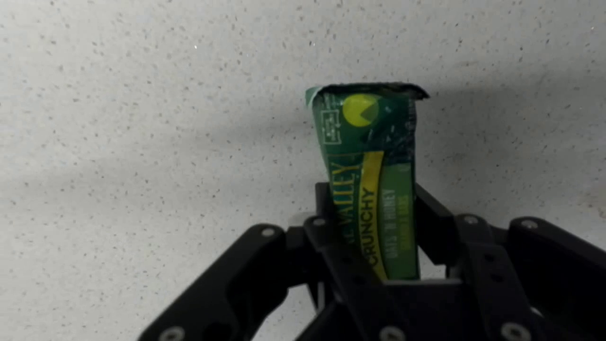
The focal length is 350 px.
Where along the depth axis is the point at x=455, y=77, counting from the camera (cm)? approx. 25.1 cm
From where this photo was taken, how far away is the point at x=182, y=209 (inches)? approx. 10.9 in
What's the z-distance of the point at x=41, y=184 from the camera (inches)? approx. 10.3 in
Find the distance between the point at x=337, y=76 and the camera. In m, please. approx. 0.245 m
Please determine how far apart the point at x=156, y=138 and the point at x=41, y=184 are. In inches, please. approx. 3.9 in
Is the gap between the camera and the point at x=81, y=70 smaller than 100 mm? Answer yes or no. no
